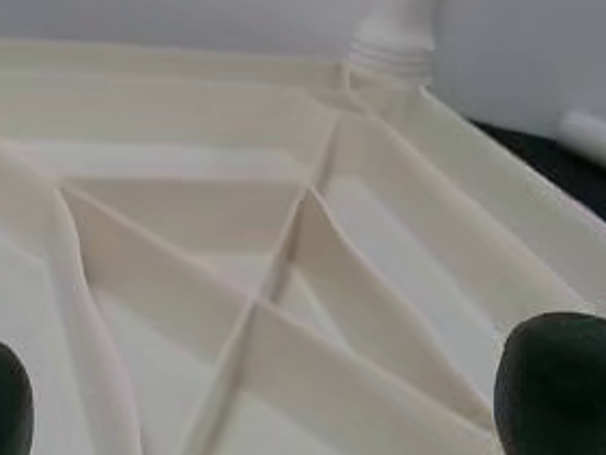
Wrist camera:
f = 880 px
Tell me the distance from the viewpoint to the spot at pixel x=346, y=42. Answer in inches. 20.1
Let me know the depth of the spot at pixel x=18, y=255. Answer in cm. 28.3
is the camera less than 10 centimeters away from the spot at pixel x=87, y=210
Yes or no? No.
